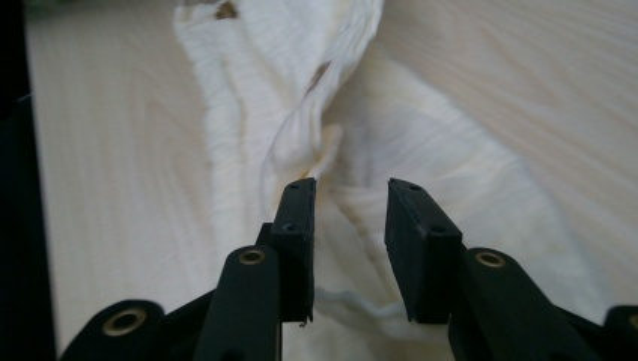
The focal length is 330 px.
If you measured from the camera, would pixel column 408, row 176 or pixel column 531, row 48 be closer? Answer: Pixel column 408, row 176 is nearer the lens.
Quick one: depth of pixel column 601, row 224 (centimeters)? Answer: Maybe 12.3 cm.
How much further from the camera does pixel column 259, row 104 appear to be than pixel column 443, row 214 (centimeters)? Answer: Pixel column 259, row 104 sits 10.6 cm further back.
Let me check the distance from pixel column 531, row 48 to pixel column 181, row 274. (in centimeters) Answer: I get 21.1 cm.
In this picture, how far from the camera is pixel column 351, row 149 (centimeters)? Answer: Maybe 15.5 cm.
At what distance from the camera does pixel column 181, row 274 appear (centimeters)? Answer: It's about 14.0 cm away.
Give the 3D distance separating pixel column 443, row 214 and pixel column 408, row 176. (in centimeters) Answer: Around 6.8 cm, point to point.
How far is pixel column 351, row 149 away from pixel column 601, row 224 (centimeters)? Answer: It comes to 10.2 cm.
